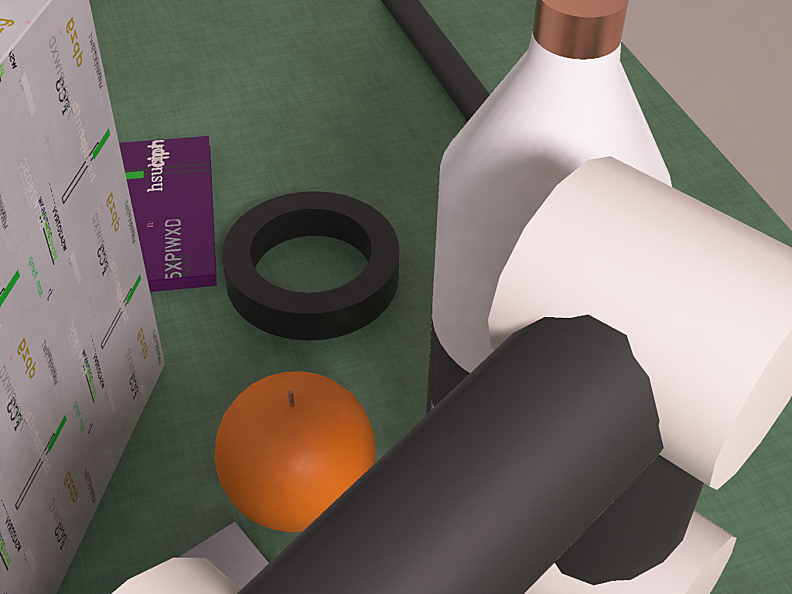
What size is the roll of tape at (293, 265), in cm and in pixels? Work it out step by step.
Real size ≈ 10.8 cm
Endpoints: (223, 265), (398, 265)
Size in pixels = 398 - 223 = 175 px
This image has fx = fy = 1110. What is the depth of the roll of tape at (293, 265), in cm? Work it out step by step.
Depth = focal length * real size / size in pixels = 1110 * 10.8 / 175 = 68.5 cm
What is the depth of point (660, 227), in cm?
29.3
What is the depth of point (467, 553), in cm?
27.0
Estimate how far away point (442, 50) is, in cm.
84.5
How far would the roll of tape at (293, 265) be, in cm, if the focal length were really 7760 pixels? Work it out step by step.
Depth = focal length * real size / size in pixels = 7760 * 10.8 / 175 = 478.9 cm
